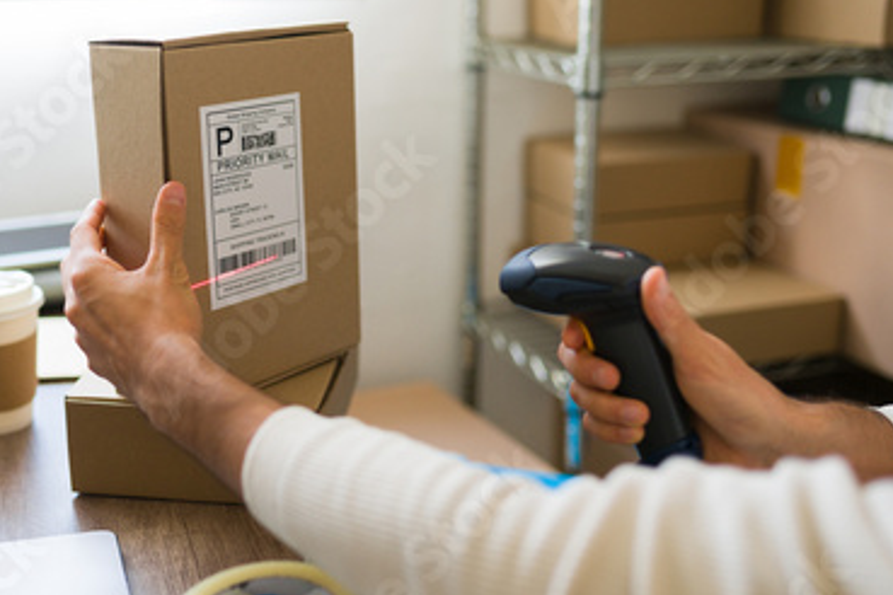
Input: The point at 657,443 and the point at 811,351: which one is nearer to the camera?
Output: The point at 657,443
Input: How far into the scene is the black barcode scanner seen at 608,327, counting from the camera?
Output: 102.2cm
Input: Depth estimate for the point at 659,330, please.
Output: 102.6cm
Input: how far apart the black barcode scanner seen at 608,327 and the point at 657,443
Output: 9.1cm
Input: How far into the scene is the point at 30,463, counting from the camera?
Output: 112.2cm
